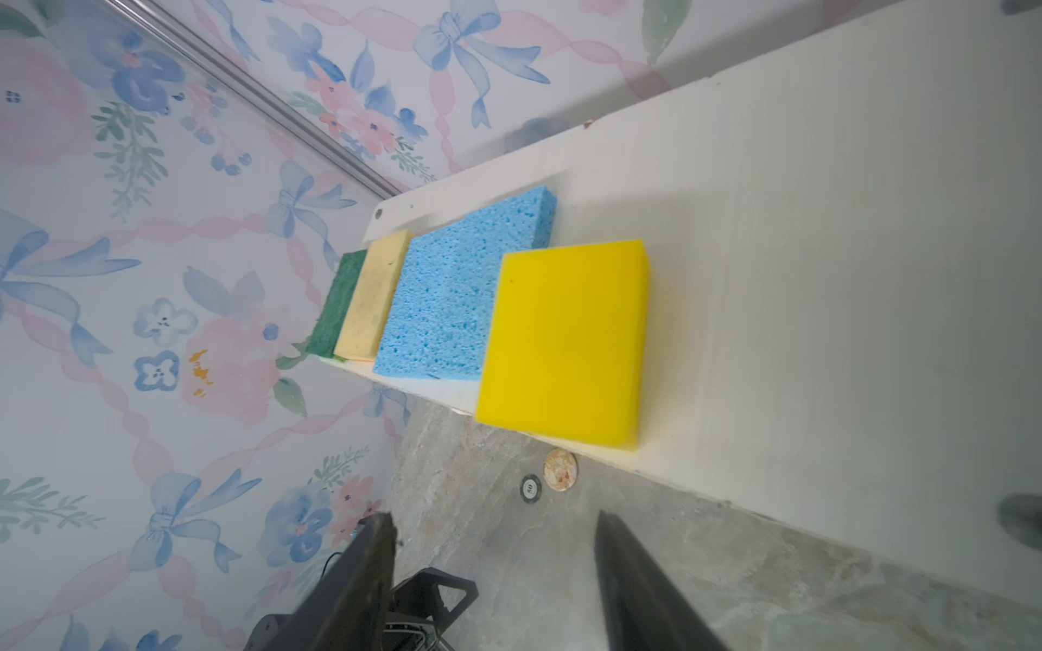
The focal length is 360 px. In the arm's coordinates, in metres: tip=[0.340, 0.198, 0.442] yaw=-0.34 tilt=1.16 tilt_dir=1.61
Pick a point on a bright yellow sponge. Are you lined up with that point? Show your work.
Bright yellow sponge: pixel (570, 317)
Going straight down, the gripper lands at: (760, 556)
Error right in the picture ~ 0.006 m, ignoring height (the point only appears left of the landing spot because of the viewpoint)
Error up in the picture ~ 0.084 m
Picture right, in the arm's axes = (cos(yaw), sin(yaw)) = (cos(-0.34), sin(-0.34)) = (0.943, -0.333)
Picture up, in the arm's axes = (-sin(yaw), cos(yaw)) = (0.333, 0.943)
Move = error right * picture right + error up * picture up = 0.006 * (0.943, -0.333) + 0.084 * (0.333, 0.943) = (0.034, 0.077) m
Target = tip + move = (0.340, 0.198) + (0.034, 0.077) = (0.374, 0.275) m
Length of the move = sqrt(0.034**2 + 0.077**2) = 0.084 m
Lined up (within 0.02 m)? 0.084 >= 0.02, so no
